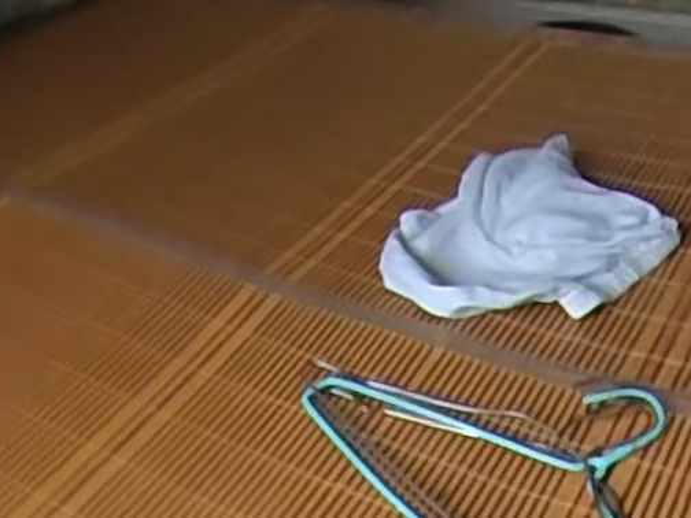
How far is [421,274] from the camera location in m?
0.862

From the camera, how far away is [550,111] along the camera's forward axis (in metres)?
1.153

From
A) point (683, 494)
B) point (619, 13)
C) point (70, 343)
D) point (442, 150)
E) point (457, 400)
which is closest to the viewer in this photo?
point (683, 494)

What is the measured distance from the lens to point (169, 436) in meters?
0.767

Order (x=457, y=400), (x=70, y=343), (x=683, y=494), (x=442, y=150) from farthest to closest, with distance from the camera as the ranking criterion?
1. (x=442, y=150)
2. (x=70, y=343)
3. (x=457, y=400)
4. (x=683, y=494)

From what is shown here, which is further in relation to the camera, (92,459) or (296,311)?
(296,311)

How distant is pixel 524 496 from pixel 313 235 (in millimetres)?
366

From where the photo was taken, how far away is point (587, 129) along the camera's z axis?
1.098 meters

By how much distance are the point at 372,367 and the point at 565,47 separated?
643mm

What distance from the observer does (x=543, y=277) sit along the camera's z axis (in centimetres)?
85.1

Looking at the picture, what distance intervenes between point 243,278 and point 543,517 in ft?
1.163

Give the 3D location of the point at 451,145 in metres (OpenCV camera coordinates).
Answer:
(0.119, -0.127, 1.114)

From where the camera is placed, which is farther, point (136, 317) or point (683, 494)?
point (136, 317)

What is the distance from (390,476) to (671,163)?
20.22 inches

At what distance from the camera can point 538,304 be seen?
33.72 inches

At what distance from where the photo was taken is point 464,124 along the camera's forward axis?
1137mm

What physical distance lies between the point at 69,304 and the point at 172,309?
9.7 centimetres

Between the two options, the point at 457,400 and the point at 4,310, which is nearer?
the point at 457,400

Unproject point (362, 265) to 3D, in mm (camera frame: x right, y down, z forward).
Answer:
(16, 6, 926)

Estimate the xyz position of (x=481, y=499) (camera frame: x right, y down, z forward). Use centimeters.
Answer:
(9.6, 17.0, 69.9)

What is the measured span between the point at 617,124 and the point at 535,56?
19.0 cm

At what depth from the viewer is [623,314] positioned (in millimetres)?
847

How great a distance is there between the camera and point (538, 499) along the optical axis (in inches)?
27.61
